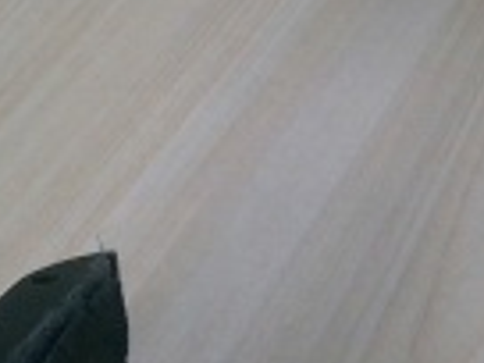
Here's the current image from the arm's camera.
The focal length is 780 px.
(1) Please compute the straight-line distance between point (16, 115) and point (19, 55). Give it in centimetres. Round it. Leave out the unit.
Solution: 2
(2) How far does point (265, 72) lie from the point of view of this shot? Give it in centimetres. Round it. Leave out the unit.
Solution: 19
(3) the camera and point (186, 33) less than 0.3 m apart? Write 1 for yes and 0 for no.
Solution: 1
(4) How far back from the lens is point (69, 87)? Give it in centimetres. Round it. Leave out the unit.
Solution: 20
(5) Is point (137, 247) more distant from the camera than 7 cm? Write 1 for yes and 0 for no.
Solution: 1
